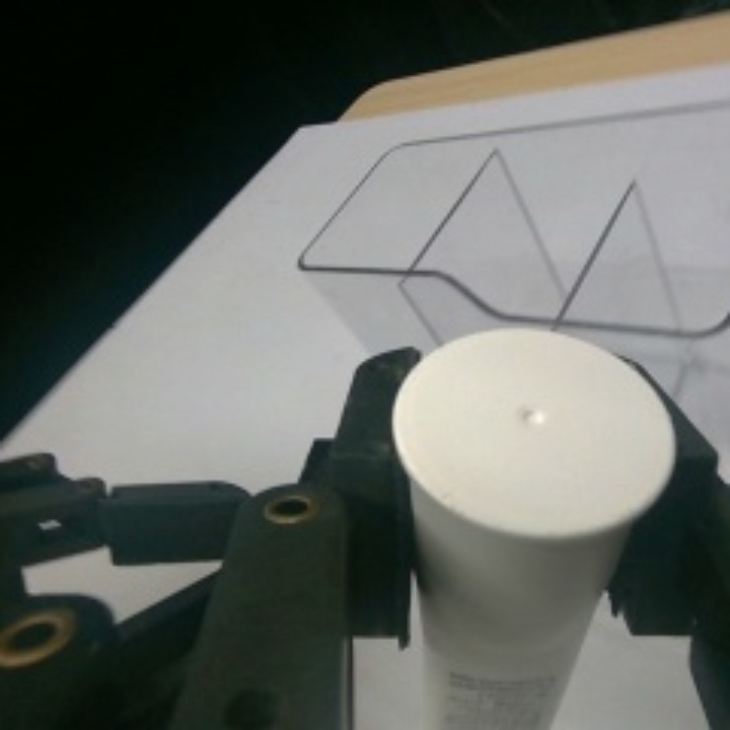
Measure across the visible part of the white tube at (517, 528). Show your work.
Real span ≈ 2.5 cm
Endpoints: (415, 541), (638, 515)
Apparent span = √((638 − 415)² + (541 − 515)²) = 225 px
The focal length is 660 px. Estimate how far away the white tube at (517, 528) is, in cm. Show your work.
Distance = focal length × real span / apparent span = 660 × 2.5 / 225 = 7.3 cm
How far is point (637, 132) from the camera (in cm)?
17.3
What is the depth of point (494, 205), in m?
0.208
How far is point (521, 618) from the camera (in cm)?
7.7
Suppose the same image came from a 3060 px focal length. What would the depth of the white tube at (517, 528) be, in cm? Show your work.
Distance = focal length × real span / apparent span = 3060 × 2.5 / 225 = 34.0 cm
